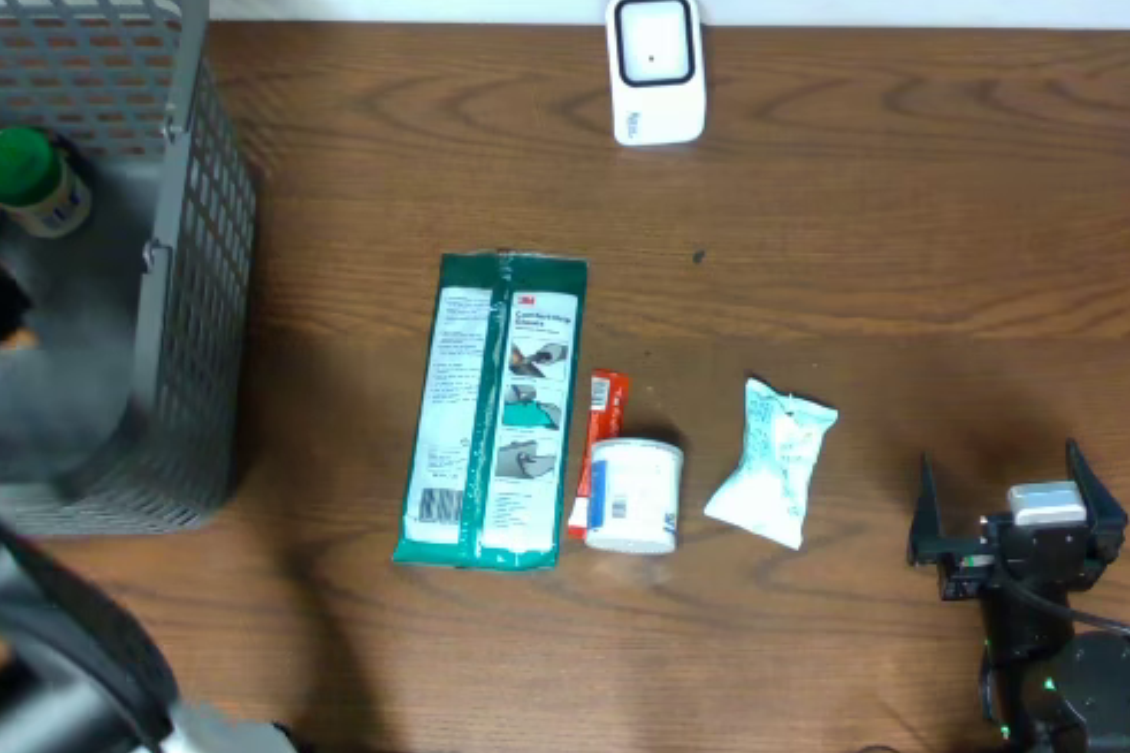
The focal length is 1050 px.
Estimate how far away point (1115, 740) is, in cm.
57.9
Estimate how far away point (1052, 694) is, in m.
0.61
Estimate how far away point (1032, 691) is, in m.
0.63
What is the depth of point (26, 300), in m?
0.73
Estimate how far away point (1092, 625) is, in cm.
60.7
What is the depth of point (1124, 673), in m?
0.59
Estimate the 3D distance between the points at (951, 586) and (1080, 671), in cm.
13.6
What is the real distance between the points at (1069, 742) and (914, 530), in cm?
16.4
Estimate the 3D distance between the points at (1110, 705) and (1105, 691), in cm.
0.8
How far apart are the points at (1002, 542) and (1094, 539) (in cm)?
7.1
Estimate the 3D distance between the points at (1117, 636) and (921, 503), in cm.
16.2
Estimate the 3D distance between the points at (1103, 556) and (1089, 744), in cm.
14.9
